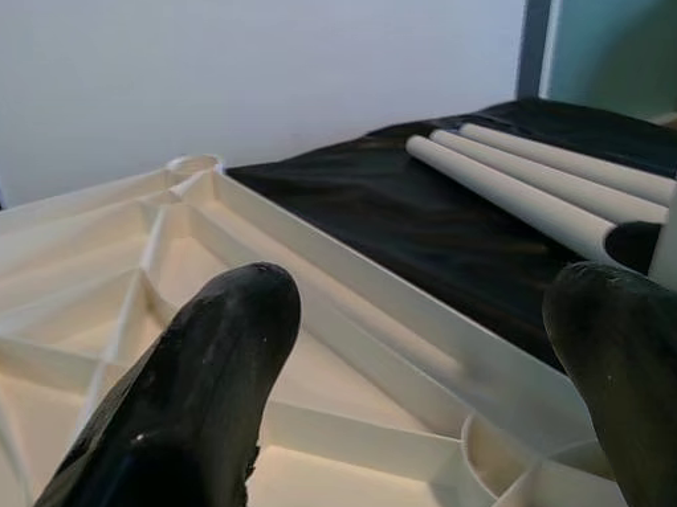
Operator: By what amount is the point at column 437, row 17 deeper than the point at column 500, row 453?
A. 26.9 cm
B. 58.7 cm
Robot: B
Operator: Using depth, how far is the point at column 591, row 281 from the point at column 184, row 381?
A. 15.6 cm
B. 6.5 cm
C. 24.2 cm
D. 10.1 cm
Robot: B
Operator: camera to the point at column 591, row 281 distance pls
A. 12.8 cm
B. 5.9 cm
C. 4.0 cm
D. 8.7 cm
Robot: D
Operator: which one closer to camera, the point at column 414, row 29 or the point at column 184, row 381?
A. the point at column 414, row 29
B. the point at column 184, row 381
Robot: B
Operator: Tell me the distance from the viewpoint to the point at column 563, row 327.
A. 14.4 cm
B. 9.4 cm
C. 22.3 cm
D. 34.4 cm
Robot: B
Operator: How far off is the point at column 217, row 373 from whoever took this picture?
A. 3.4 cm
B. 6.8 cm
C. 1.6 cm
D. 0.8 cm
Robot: B
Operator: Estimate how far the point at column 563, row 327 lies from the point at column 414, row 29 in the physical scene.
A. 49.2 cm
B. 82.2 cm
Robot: B
